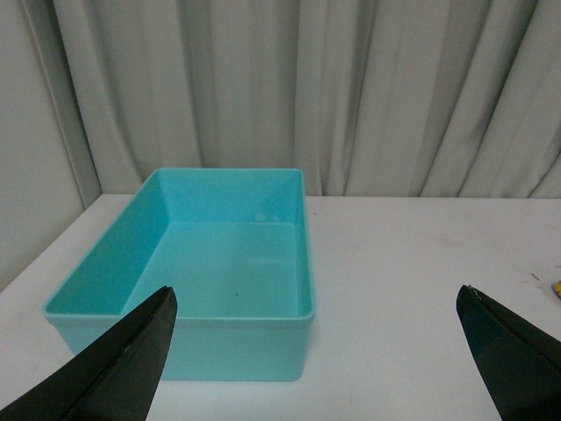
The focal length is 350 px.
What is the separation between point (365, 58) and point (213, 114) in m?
0.263

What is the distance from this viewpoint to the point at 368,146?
2.014 ft

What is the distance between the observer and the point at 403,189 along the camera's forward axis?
0.651m

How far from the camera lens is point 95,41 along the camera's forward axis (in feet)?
1.736

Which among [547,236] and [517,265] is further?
[547,236]

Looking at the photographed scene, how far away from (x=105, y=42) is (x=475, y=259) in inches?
26.32

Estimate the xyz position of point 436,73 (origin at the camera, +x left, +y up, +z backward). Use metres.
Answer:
(-0.249, 0.225, -0.550)

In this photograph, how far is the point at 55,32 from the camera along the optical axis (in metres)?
0.538

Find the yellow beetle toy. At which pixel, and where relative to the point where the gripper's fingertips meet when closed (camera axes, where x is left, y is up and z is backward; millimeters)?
(557, 288), offset (-372, -78, -373)

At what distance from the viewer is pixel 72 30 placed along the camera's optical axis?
1.700ft

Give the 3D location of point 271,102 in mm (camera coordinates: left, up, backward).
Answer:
(15, 189, -582)

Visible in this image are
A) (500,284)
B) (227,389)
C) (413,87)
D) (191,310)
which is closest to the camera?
(227,389)

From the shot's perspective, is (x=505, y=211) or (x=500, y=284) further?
(x=505, y=211)

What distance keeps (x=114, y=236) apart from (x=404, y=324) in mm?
366

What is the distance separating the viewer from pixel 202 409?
329 mm

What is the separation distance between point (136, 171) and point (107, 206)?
9.7 cm

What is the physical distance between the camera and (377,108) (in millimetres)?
573

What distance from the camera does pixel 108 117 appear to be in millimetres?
589
